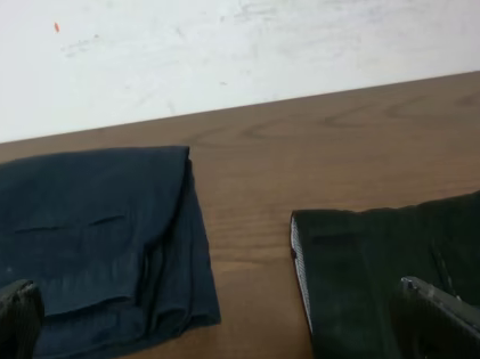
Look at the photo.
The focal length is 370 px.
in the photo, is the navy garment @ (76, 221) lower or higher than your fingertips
higher
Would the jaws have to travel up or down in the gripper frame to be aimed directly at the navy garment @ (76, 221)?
down
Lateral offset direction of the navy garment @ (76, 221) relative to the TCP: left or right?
left
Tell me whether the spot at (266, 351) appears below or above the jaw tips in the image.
below
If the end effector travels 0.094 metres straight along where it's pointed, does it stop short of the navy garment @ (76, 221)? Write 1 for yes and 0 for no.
1
